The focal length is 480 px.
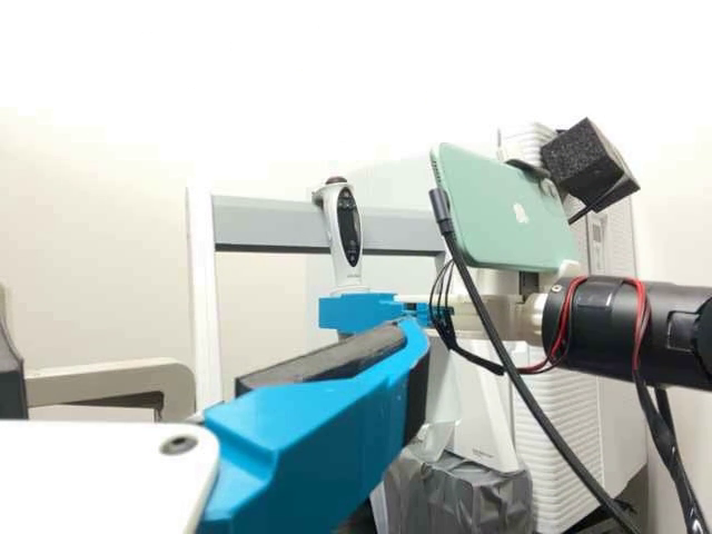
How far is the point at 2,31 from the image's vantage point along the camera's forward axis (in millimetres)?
952

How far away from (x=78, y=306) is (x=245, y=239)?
69.5cm

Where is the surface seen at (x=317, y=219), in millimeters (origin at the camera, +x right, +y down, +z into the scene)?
(-39, -48, 486)

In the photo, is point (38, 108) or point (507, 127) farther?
point (38, 108)

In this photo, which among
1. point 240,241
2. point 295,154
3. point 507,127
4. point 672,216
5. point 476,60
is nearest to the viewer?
point 240,241

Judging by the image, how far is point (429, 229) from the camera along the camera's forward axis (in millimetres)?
547

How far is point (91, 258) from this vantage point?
0.992 meters

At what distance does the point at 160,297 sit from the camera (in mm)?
1035

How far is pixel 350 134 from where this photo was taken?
1.173 metres

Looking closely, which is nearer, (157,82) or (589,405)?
(589,405)

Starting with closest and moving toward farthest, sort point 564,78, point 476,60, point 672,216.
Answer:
point 672,216, point 564,78, point 476,60

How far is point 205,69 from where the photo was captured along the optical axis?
108.9cm

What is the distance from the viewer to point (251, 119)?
3.634ft

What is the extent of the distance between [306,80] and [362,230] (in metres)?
0.802

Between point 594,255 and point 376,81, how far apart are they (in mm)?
708

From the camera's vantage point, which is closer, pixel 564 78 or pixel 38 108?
pixel 564 78

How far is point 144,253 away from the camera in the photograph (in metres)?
1.033

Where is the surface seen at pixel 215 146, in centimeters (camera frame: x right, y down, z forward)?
(-30.8, -26.6, 106.8)

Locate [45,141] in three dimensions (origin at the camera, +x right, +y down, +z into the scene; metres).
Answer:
(-0.617, -0.250, 0.975)

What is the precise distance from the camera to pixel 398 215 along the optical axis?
53.3 centimetres

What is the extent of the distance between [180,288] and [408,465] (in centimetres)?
71.2

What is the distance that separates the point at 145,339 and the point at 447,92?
815mm

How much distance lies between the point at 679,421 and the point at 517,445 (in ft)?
1.169
